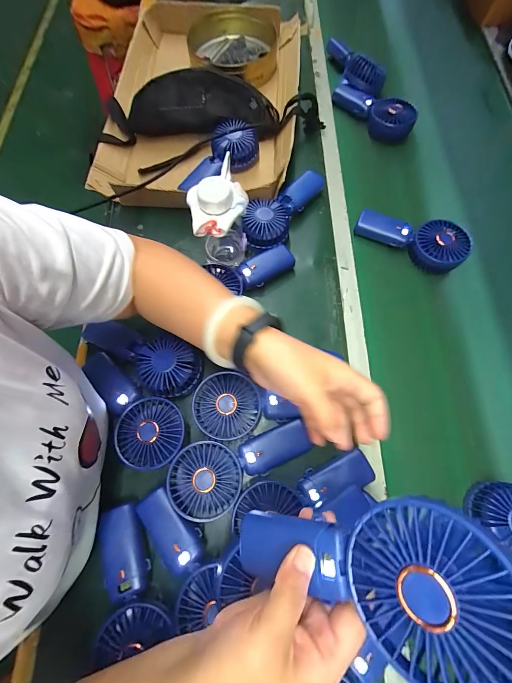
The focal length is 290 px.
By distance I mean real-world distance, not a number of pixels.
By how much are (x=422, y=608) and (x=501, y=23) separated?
125.8cm

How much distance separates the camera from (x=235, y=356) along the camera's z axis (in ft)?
0.94

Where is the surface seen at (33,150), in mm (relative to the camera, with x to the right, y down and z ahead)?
(-1089, -936, 1436)

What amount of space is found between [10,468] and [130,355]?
0.22 m

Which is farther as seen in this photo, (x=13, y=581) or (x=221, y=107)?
(x=221, y=107)

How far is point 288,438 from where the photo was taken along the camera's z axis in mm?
376

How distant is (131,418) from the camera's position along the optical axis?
37.7 centimetres

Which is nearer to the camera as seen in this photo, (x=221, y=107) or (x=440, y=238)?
(x=440, y=238)

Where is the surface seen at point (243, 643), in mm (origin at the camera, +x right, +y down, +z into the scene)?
(-8, 182, 177)

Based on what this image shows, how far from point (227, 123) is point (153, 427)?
0.52 metres

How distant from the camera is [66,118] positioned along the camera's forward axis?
1.43 m

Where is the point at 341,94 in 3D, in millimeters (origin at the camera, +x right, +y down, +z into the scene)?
(177, -512, 609)

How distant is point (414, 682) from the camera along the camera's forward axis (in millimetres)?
150

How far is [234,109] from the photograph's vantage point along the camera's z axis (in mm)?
533

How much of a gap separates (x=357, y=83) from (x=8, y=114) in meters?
1.73

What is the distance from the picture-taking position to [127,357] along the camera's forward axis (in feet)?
1.36

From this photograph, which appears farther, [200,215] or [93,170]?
[93,170]

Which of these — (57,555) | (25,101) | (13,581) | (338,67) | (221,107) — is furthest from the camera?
(25,101)

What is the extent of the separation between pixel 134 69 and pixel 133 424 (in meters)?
0.76

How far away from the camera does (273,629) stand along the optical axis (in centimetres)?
17.3

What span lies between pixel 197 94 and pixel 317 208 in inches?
11.65

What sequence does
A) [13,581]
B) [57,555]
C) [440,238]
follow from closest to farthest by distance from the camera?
[13,581] < [57,555] < [440,238]

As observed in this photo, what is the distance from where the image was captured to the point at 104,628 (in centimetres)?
30.7
